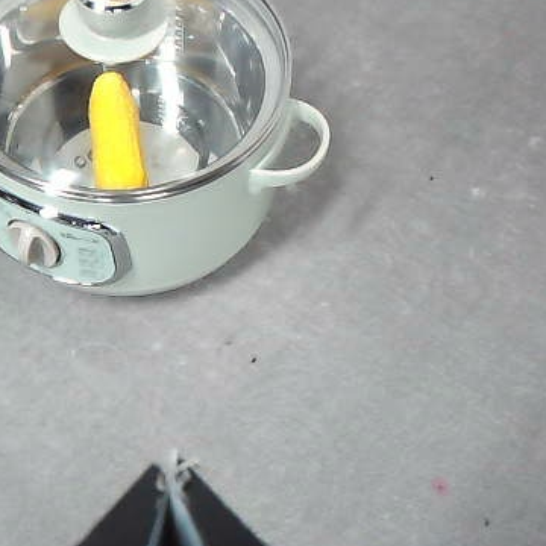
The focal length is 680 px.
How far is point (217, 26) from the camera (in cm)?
51.4
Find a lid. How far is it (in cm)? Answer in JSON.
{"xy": [194, 55], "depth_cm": 53.6}
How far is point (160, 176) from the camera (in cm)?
56.0
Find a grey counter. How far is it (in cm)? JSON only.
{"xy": [407, 367], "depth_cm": 52.2}
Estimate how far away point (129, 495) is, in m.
0.11
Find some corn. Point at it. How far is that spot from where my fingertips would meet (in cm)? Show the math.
Where the fingertips would meet: at (175, 480), depth ≈ 13.4 cm
Corn: at (116, 131), depth ≈ 51.3 cm
Ahead = object depth - fingertip depth = 51.3 - 13.4 = 37.9 cm
Right of the fingertips ≈ -4.5 cm
Down from the fingertips ≈ -18.9 cm
Straight-line distance = √(ahead² + right² + down²) = √(37.9² + (-4.5)² + (-18.9)²) = 42.6 cm
